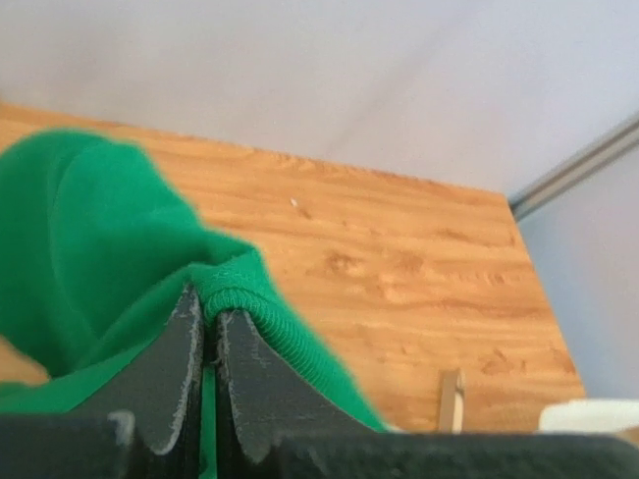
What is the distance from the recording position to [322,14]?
62.2 centimetres

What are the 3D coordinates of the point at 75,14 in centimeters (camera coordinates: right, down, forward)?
(-22.1, -20.4, 54.2)

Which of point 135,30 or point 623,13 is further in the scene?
point 623,13

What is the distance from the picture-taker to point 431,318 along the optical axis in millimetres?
823

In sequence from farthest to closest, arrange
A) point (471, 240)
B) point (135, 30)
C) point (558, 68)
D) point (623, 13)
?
point (471, 240)
point (558, 68)
point (623, 13)
point (135, 30)

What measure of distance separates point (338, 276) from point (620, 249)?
43.5 centimetres

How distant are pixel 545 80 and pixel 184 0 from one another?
0.463m

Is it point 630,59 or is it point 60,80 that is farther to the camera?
point 630,59

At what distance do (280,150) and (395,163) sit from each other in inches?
7.05

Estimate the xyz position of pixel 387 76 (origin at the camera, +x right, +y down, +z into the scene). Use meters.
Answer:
(0.072, -0.184, 0.731)

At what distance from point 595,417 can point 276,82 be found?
488 millimetres

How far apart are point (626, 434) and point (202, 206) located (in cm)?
44.2

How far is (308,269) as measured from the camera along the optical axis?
0.747 meters

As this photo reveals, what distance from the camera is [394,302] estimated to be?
800 mm

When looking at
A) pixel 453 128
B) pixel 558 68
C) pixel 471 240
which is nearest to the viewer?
pixel 558 68

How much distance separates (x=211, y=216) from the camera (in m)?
0.702

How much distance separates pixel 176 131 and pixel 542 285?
0.624 m

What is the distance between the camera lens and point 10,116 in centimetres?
61.2

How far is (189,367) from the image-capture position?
9.5cm

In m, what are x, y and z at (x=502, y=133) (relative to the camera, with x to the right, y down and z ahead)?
(0.238, -0.142, 0.898)

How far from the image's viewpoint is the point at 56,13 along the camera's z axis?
53.5cm

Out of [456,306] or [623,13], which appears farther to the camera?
[456,306]

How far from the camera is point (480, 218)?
99.0 centimetres
